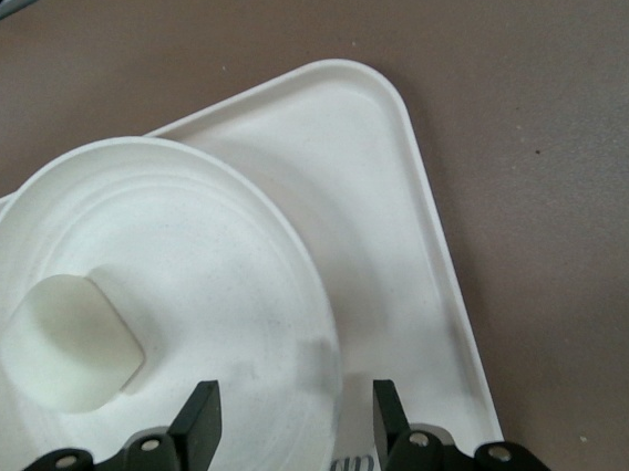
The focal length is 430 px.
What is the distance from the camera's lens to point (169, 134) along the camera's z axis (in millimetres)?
200

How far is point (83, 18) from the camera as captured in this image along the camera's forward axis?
0.226 metres

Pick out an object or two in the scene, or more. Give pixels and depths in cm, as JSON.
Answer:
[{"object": "tray", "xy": [388, 197], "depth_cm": 17.7}, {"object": "plate", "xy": [187, 231], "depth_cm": 20.1}, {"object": "bun", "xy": [72, 343], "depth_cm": 18.1}]

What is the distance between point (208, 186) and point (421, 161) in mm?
93

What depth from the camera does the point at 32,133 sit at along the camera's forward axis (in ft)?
0.772

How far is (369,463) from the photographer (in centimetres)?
17.9

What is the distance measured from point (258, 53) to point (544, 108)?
126mm

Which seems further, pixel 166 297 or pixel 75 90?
pixel 75 90

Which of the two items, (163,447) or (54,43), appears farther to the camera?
(54,43)

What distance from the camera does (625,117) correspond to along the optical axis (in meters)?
0.156

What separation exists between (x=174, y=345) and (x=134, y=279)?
38 mm

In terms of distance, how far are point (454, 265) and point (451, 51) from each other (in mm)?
88

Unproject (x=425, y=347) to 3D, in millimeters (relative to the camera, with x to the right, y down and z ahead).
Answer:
(45, 46, 172)

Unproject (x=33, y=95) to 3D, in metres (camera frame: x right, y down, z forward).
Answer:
(-0.152, -0.076, 0.235)

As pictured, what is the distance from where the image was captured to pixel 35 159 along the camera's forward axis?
0.234 meters

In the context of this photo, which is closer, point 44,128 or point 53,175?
point 53,175

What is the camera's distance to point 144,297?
209 mm

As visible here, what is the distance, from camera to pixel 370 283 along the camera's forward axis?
179 millimetres
